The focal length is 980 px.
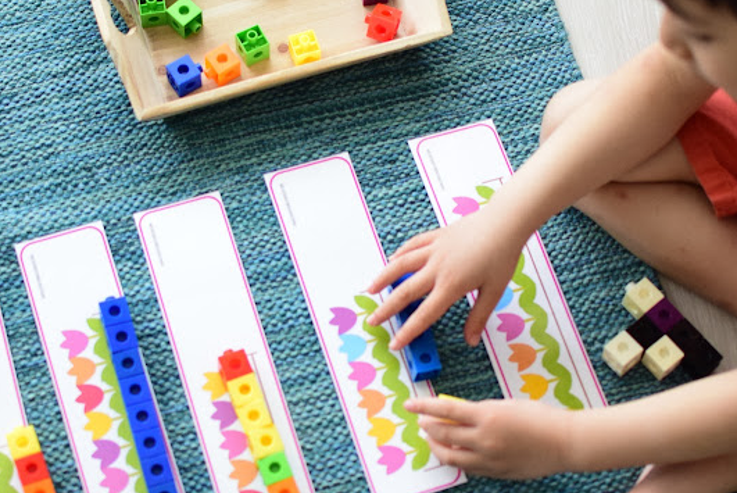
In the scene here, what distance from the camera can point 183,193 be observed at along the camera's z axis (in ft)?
3.45

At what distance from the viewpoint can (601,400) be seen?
3.26 feet

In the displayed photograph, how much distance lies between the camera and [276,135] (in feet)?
3.55

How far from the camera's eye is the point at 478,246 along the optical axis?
3.03 ft

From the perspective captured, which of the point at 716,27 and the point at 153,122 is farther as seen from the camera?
the point at 153,122

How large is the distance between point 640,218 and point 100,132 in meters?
0.58

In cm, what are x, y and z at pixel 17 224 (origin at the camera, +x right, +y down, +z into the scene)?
(-37, -2, 103)

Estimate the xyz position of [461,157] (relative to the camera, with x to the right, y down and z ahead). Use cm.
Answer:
(10, -10, 109)

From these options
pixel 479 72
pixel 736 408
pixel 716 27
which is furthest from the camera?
pixel 479 72

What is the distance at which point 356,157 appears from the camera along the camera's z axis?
3.54ft

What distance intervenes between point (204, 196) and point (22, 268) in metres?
0.20

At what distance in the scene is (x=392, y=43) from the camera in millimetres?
1050

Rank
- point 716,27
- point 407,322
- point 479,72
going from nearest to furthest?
point 716,27 → point 407,322 → point 479,72

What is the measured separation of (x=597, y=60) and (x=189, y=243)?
513mm

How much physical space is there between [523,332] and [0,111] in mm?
615

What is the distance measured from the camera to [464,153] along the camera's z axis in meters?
1.09

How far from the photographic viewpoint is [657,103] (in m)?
0.87

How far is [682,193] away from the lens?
0.97m

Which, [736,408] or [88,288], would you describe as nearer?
[736,408]

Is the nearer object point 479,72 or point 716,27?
point 716,27

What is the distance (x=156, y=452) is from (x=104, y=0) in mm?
462

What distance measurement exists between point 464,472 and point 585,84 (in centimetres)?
42

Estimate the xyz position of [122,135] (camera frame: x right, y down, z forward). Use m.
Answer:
(-0.27, -0.12, 1.07)
